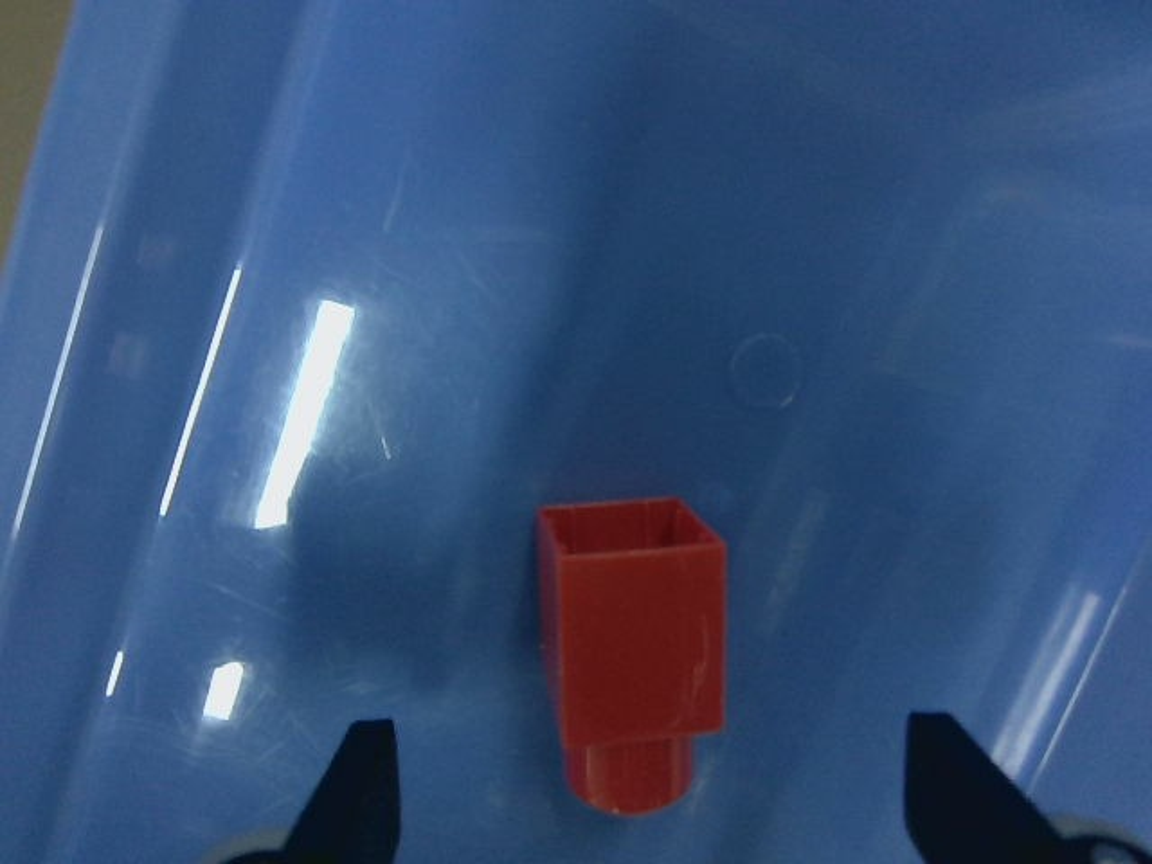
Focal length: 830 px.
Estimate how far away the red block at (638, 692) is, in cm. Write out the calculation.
Physical size ~ 6.2 cm
Edge pixels: (630, 500), (643, 812)
Size in pixels = sqrt((643 - 630)**2 + (812 - 500)**2) = 312 px
Depth = focal length * physical size / size in pixels = 830 * 6.2 / 312 = 16.5 cm
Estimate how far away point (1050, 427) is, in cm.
19.0
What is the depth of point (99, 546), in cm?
15.2
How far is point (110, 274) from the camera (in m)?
0.132
